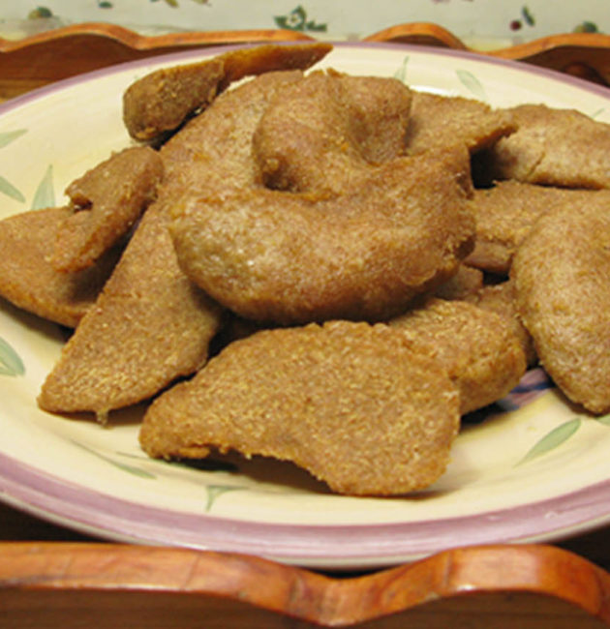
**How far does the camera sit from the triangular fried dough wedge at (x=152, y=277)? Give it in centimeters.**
33.3 centimetres.

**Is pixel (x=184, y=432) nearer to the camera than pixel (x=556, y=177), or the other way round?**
Pixel (x=184, y=432).

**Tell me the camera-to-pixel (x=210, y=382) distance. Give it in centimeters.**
30.6 centimetres.

